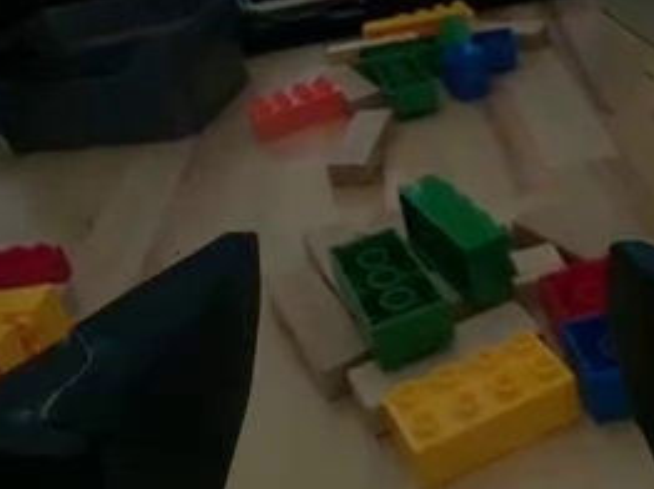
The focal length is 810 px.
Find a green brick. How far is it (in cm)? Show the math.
Pixel: (390, 290)
Edge pixels: (356, 316), (429, 277)
Size in the image = sqrt((429 - 356)**2 + (316 - 277)**2) = 83 px
Real size ~ 3.3 cm
Depth = focal length * real size / size in the image = 810 * 3.3 / 83 = 32.2 cm
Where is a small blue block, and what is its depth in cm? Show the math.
Pixel: (590, 345)
Edge pixels: (582, 321), (610, 419)
Size in the image = sqrt((610 - 582)**2 + (419 - 321)**2) = 102 px
Real size ~ 3.6 cm
Depth = focal length * real size / size in the image = 810 * 3.6 / 102 = 28.6 cm
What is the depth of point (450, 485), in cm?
27.8
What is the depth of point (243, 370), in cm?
9.7
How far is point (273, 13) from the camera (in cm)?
78.9
